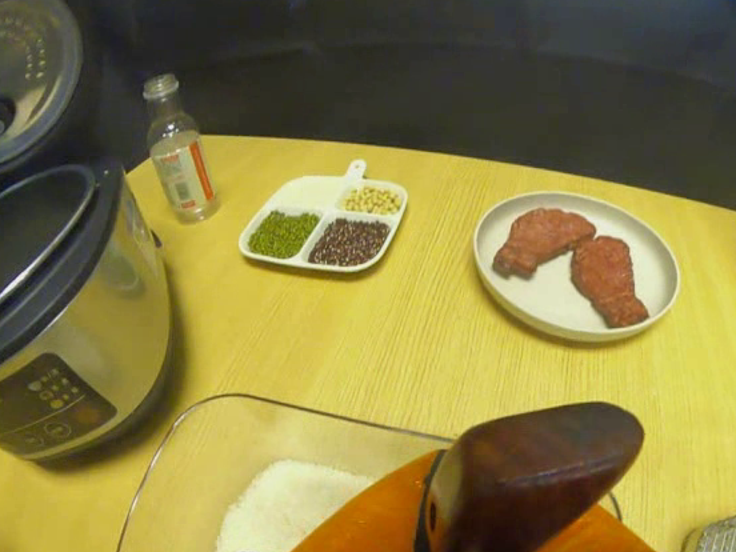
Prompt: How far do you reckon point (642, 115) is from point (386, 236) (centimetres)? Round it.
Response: 47 centimetres.

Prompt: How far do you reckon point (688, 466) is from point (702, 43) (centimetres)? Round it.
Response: 64 centimetres.

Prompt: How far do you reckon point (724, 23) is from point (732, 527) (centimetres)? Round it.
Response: 71 centimetres.

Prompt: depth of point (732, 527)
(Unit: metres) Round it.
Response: 0.14 metres.

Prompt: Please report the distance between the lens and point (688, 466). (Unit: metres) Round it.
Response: 0.21 metres.

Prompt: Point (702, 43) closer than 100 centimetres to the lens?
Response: Yep.

